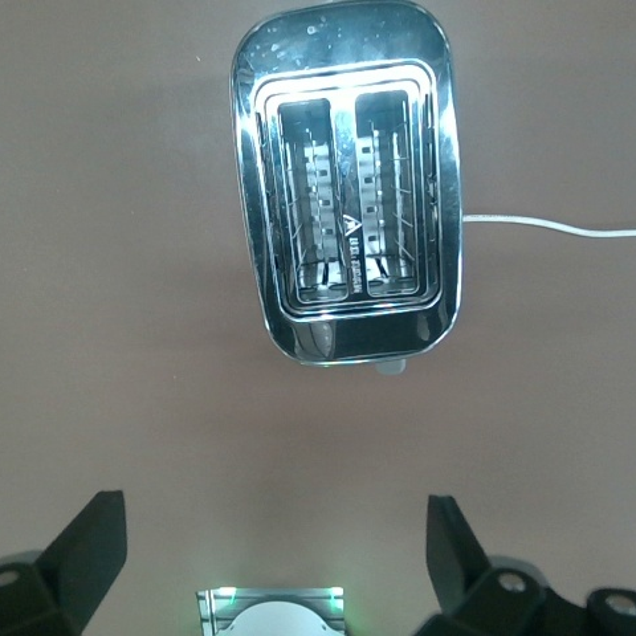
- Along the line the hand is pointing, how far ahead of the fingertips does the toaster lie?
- 8.9 inches
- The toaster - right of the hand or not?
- Yes
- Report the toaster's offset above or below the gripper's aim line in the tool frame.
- Up 5.2 inches
